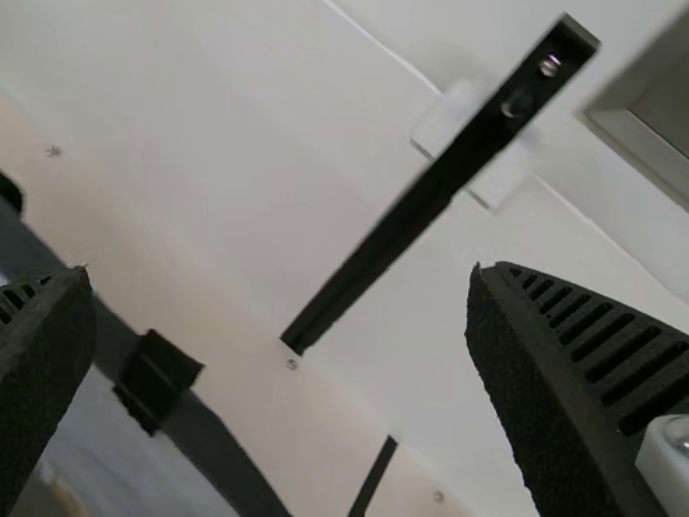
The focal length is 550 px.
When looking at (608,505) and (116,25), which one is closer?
(608,505)

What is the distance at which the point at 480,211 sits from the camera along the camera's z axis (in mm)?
524

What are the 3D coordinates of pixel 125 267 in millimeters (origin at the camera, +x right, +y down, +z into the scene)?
(-278, 11, 684)

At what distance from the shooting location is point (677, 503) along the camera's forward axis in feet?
0.196

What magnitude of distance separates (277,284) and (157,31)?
32.5 cm

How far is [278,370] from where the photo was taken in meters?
0.715

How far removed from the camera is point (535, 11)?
45.8cm

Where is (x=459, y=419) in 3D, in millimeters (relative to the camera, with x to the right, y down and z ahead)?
(138, 195, 676)

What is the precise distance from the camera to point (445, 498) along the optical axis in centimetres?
73.3

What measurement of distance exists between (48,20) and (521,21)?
0.550 meters

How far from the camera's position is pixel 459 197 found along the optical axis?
52.4 centimetres

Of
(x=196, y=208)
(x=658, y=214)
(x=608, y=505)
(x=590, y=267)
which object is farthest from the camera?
(x=196, y=208)

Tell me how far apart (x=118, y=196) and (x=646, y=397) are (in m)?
0.762

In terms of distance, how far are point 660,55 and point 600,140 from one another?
96mm

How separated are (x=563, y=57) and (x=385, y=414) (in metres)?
0.487

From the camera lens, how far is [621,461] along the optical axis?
66 millimetres

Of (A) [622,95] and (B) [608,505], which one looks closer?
(B) [608,505]

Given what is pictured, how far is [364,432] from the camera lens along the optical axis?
726 millimetres

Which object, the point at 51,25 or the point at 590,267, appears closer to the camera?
the point at 590,267

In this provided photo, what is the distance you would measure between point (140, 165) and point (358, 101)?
328 mm

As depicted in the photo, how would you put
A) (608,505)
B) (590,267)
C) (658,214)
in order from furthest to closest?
(658,214)
(590,267)
(608,505)

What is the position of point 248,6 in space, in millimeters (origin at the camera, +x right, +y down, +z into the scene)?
(-94, -246, 524)

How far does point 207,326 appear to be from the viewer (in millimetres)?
696
